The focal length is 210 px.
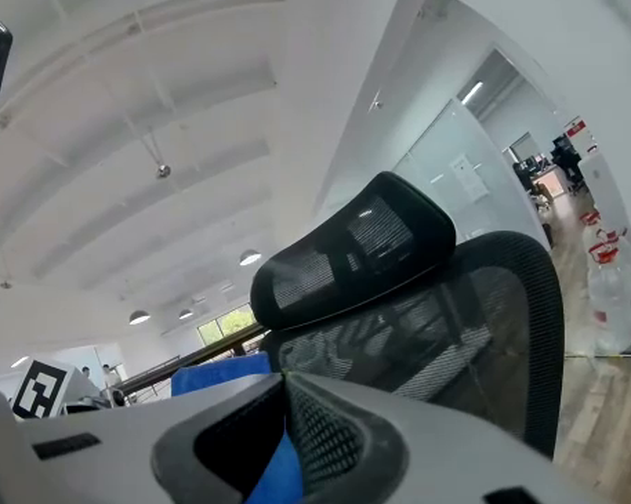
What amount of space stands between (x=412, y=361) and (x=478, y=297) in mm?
124

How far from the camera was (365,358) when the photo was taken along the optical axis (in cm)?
30.4

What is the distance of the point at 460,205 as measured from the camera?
3.10 metres

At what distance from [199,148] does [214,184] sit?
3.002 feet

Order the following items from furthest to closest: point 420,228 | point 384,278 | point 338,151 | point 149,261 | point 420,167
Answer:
point 149,261 → point 420,167 → point 338,151 → point 384,278 → point 420,228

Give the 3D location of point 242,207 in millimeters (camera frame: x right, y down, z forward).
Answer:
(-1716, -1080, 4751)

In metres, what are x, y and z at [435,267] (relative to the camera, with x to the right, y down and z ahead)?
(0.161, 0.018, 0.266)

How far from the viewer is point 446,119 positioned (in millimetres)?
2673

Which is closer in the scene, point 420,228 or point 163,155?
point 420,228

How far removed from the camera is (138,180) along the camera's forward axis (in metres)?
2.58

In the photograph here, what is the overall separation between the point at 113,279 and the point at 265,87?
210.77 inches

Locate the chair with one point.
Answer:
(488, 322)

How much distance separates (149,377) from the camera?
875 millimetres

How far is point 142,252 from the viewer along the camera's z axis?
3.81m

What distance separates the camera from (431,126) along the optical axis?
9.631 feet

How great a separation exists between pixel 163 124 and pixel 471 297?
3.32 m

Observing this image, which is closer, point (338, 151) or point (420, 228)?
point (420, 228)

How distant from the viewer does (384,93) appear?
260.8 cm
